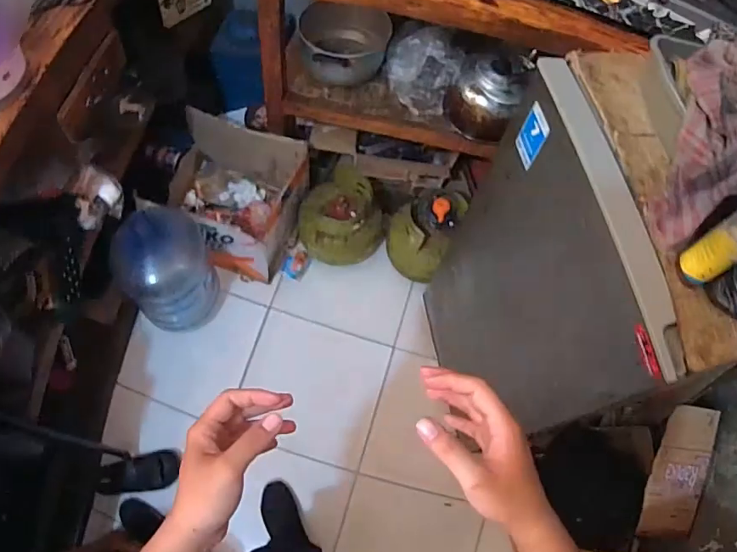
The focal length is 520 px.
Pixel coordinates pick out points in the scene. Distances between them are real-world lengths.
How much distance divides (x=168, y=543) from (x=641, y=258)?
601 millimetres

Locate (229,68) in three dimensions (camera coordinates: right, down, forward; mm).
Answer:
(-511, -739, 1729)

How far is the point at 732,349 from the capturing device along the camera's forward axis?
1.797 feet

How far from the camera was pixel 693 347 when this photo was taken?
21.73 inches

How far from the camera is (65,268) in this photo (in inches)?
42.57

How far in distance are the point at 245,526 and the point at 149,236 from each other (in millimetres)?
863

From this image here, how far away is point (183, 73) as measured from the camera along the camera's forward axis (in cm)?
151.4

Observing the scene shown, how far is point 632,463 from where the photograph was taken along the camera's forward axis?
4.188ft

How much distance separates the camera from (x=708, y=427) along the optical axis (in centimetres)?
117.8

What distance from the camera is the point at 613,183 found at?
0.628m

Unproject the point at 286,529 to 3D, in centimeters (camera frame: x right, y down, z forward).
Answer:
(-24.0, 72.1, 134.6)

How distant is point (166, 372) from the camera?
4.909ft

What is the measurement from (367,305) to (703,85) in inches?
49.75

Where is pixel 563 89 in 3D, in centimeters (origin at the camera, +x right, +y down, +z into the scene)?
(28.6, -27.4, 69.6)

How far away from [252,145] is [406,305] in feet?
2.357

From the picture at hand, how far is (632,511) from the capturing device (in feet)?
4.428
